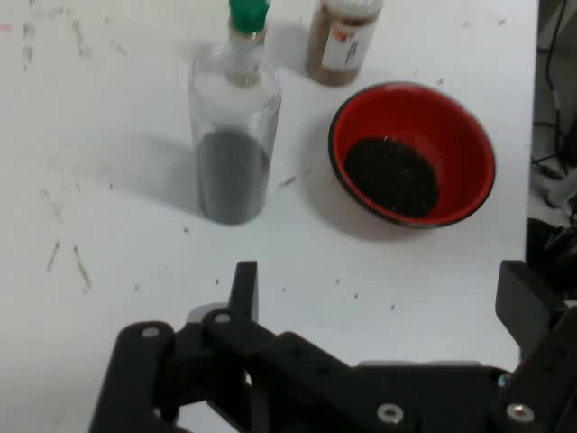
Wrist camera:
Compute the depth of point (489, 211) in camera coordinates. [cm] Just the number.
54.3
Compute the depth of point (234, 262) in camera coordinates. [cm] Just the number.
48.8
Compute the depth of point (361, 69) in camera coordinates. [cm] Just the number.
60.4
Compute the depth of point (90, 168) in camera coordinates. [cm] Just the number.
51.2
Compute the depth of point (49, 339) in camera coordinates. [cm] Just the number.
44.1
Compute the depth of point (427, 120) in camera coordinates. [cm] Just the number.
54.0
